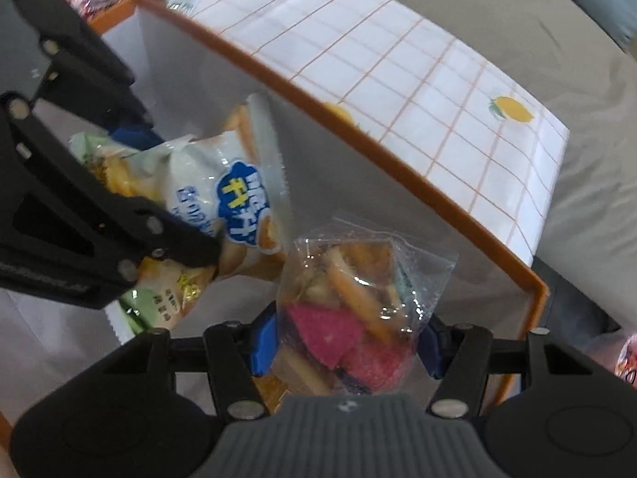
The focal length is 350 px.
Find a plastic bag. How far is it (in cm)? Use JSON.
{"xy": [358, 296], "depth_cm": 12.8}
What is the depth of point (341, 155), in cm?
16.2
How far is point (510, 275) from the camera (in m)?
0.154
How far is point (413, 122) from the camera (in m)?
0.307
